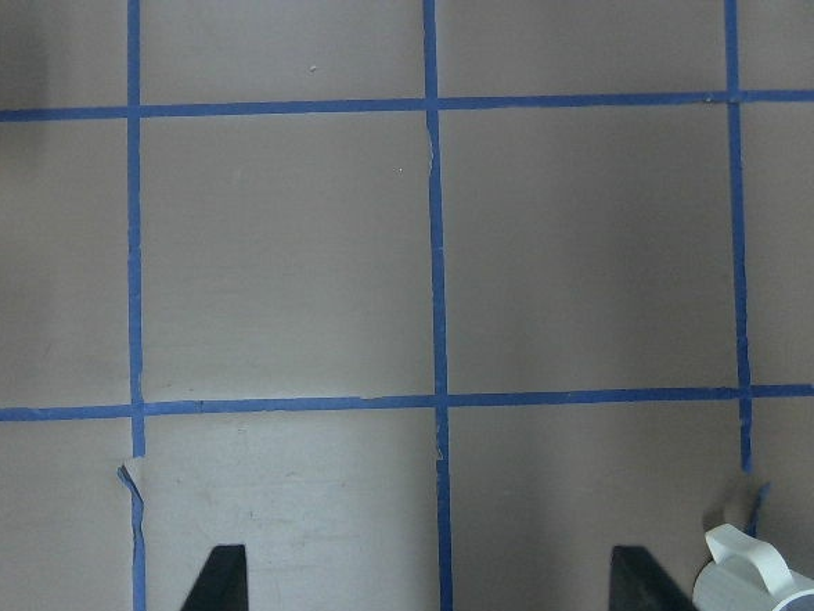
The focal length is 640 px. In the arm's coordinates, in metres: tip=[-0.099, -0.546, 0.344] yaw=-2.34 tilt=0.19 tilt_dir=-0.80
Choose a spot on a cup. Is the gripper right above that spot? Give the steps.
Cup: at (748, 589)
Spot straight below the gripper: (393, 441)
Gap right in the image ≈ 0.239 m
Gap up in the image ≈ -0.100 m
Image right, in the arm's axes = (cos(yaw), sin(yaw)) = (cos(-2.34), sin(-2.34)) = (-0.696, -0.718)
Image up, in the arm's axes = (-sin(yaw), cos(yaw)) = (0.718, -0.696)
Move = gap right × image right + gap up × image up = 0.239 × (-0.696, -0.718) + (-0.100) × (0.718, -0.696) = (-0.238, -0.102) m
New position = tip + move = (-0.099, -0.546) + (-0.238, -0.102) = (-0.337, -0.648) m
Length of the move = √((-0.238)² + (-0.102)²) = 0.259 m
Lined up (within 0.02 m)? 0.259 ≥ 0.02, so no
